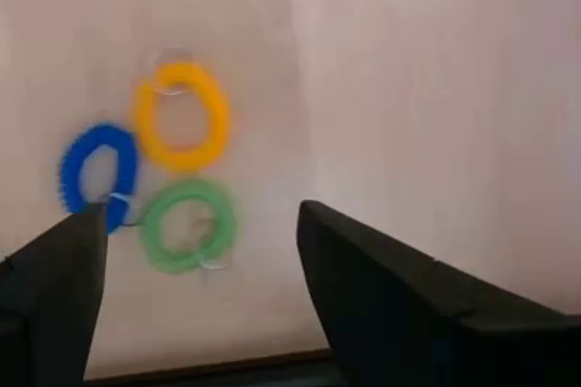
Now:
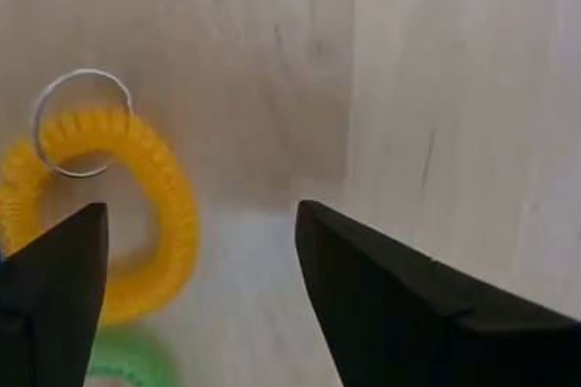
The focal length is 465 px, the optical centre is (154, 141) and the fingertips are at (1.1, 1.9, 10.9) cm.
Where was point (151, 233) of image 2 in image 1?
[209, 127]
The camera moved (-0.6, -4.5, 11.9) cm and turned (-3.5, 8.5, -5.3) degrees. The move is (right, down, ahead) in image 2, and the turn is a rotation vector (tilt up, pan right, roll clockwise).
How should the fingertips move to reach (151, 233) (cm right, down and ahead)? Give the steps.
In image 1: (209, 127)
Lens distortion: small
With the camera's turn undone = (209, 127) rotated by (3.5, -8.5, 5.3) degrees = (142, 101)
Shift in y = 101 − 233 = -132 px
Pixels from centre = 101 − 141 = -40 px
Depth = (focal length × move down − pixels from centre × move ahead) ÷ shift = (465 × (-4.5) − (-40) × 11.9) ÷ (-132) = (-2092.5 − (-476)) ÷ (-132) = -1616.5 ÷ (-132) = 12.2 cm
Right of the camera = (x − centre x) × depth ÷ focal length = (151 − 154) × 12.2 ÷ 465 = -0.1 cm
Down from the camera = (y − centre y) × depth ÷ focal length = (233 − 141) × 12.2 ÷ 465 = 2.4 cm
Offset = (right, down, depth) − fingertips = (-0.1, 2.4, 12.2) − (1.1, 1.9, 10.9) = (-1.2, 0.5, 1.3) cm
Would closing now pinch that exact spot? maybe
